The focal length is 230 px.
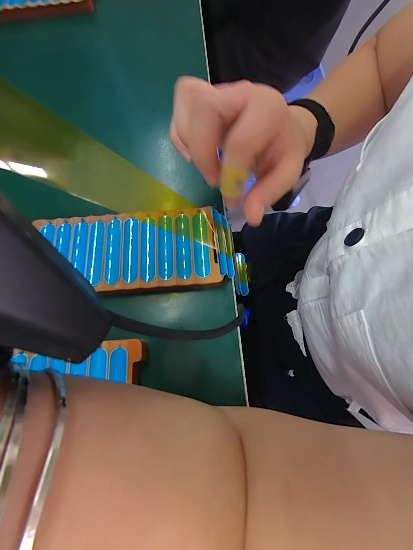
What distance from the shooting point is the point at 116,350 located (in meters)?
0.182

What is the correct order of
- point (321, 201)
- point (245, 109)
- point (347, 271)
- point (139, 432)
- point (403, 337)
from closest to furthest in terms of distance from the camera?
point (139, 432) → point (403, 337) → point (245, 109) → point (347, 271) → point (321, 201)

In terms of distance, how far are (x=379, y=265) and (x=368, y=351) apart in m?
0.057

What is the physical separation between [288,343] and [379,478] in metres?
0.298

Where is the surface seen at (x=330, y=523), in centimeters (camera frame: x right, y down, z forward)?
(4.5, 8.9, 8.3)

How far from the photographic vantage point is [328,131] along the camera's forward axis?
0.225 metres

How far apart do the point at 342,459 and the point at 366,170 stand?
0.614 ft

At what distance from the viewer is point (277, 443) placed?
0.378ft

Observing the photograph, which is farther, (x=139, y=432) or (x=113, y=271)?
(x=113, y=271)

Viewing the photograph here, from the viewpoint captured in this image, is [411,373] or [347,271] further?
[347,271]

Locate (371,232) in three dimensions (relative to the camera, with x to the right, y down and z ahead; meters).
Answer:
(0.111, -0.029, 0.156)

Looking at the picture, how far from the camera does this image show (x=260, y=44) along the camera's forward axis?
1.655ft

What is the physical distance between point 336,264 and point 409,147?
0.086 meters

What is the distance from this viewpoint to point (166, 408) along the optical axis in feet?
0.345

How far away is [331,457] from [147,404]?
0.083 metres

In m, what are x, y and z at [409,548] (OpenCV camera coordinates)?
(0.063, 0.084, 0.072)

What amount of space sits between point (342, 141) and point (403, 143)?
0.425 feet

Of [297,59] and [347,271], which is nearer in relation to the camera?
[347,271]

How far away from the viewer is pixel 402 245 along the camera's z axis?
14.6 cm

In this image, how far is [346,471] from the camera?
0.093 meters

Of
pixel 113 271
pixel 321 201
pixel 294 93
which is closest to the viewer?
pixel 113 271

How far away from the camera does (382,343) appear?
0.447ft

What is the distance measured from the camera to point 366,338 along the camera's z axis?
14.8 cm
